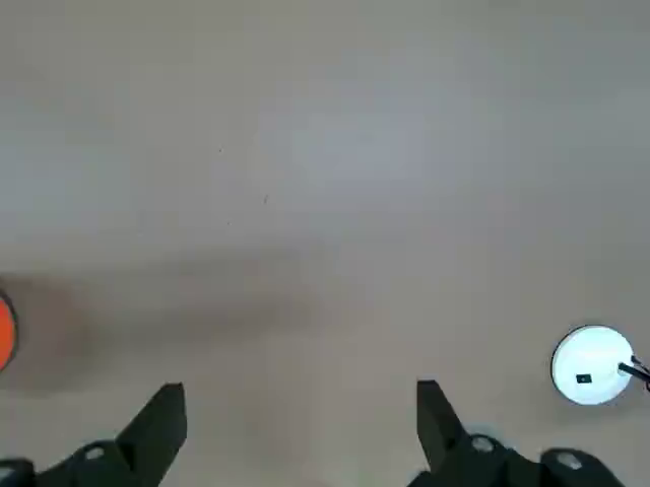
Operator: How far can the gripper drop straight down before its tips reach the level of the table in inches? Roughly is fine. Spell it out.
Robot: Eighteen inches
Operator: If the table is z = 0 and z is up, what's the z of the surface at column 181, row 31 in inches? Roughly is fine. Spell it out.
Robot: Zero inches
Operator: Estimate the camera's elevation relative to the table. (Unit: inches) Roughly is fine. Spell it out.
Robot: Twenty-four inches
